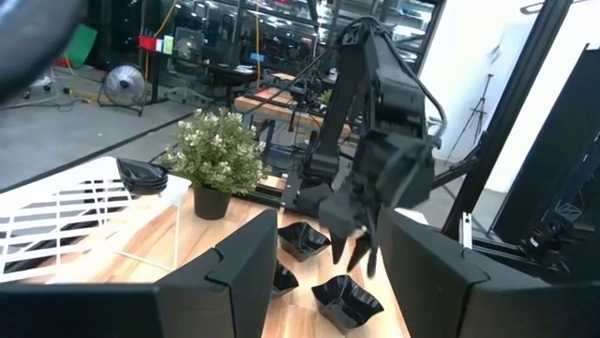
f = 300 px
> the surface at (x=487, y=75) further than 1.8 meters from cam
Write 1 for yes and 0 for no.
1
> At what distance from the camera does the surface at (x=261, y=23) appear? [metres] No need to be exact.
3.8 meters
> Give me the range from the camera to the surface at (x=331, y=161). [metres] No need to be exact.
0.7 meters
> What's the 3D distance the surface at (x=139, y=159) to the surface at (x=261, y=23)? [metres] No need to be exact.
2.3 meters
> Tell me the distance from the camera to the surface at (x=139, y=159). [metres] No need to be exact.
2.6 meters
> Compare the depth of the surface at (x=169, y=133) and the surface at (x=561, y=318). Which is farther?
The surface at (x=169, y=133)
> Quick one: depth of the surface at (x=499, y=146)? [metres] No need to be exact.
0.6 meters
